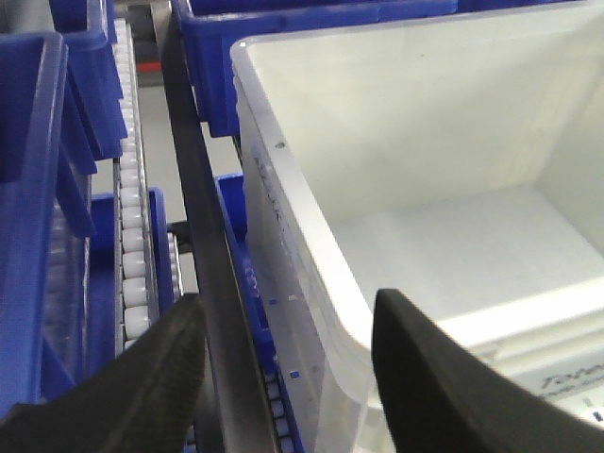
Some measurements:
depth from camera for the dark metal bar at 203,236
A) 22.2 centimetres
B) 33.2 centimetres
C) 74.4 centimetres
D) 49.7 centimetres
D)
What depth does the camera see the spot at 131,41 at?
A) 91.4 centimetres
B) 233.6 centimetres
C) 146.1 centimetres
A)
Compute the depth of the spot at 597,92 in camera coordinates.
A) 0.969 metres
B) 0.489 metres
B)
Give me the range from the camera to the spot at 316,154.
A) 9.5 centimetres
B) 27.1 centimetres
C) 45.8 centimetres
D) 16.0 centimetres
C)
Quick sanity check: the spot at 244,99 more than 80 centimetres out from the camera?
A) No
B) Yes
A)
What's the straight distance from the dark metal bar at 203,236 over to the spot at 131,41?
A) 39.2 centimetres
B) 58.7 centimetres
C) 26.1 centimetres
B)
